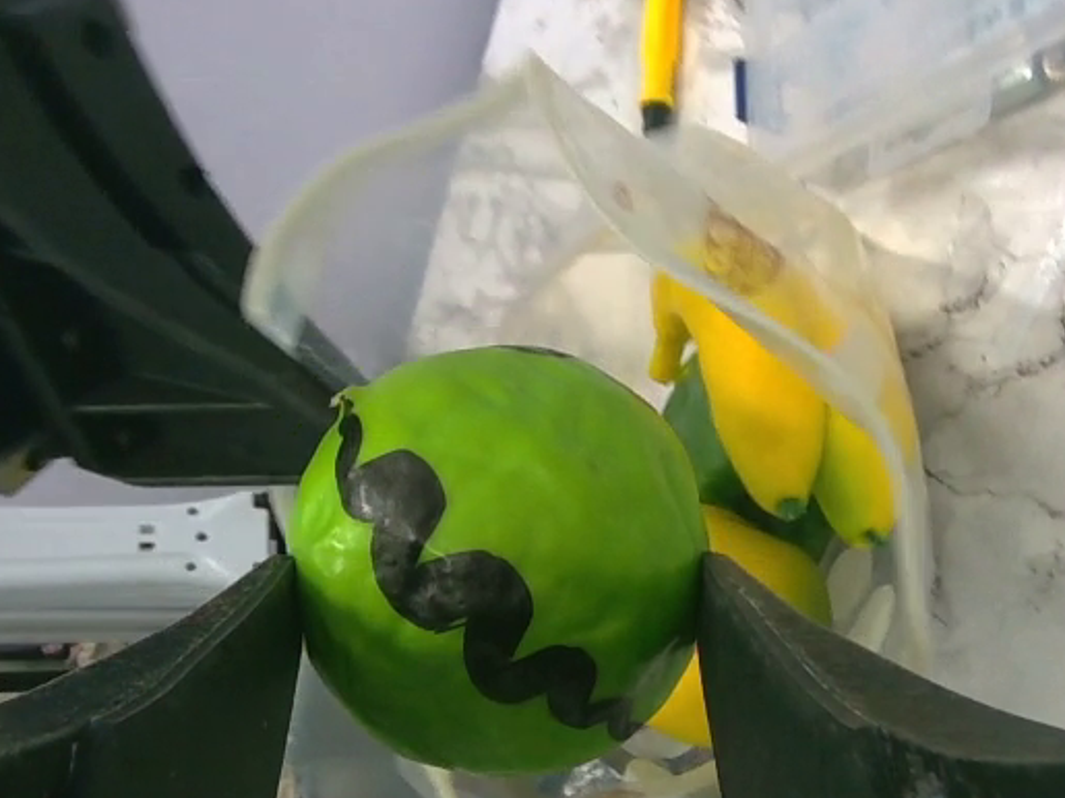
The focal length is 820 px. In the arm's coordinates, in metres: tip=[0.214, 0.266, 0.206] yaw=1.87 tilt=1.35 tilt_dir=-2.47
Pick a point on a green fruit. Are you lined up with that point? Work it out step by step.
Green fruit: at (503, 627)
Spot straight below the gripper: (1055, 612)
Gap right in the picture: about 0.021 m (as if seen from straight overhead; perspective puts the point's pixel left of the landing spot)
Gap up in the picture: about -0.012 m
Picture right, in the arm's axes = (cos(yaw), sin(yaw)) = (cos(1.87), sin(1.87)) = (-0.295, 0.956)
Picture up, in the arm's axes = (-sin(yaw), cos(yaw)) = (-0.956, -0.295)
Move = gap right * picture right + gap up * picture up = 0.021 * (-0.295, 0.956) + (-0.012) * (-0.956, -0.295) = (0.005, 0.024) m
Target = tip + move = (0.214, 0.266) + (0.005, 0.024) = (0.219, 0.290) m
Distance to move = sqrt(0.005^2 + 0.024^2) = 0.025 m
Lined up (within 0.02 m)? 0.025 >= 0.02, so no
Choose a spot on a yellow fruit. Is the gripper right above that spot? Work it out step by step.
Yellow fruit: at (770, 559)
Spot straight below the gripper: (1055, 612)
Gap right in the picture: about -0.047 m
Gap up in the picture: about 0.018 m
Picture right, in the arm's axes = (cos(yaw), sin(yaw)) = (cos(1.87), sin(1.87)) = (-0.295, 0.956)
Picture up, in the arm's axes = (-sin(yaw), cos(yaw)) = (-0.956, -0.295)
Move = gap right * picture right + gap up * picture up = -0.047 * (-0.295, 0.956) + 0.018 * (-0.956, -0.295) = (-0.003, -0.050) m
Target = tip + move = (0.214, 0.266) + (-0.003, -0.050) = (0.211, 0.216) m
Distance to move = sqrt((-0.003)^2 + (-0.050)^2) = 0.050 m
Lined up (within 0.02 m)? 0.050 >= 0.02, so no
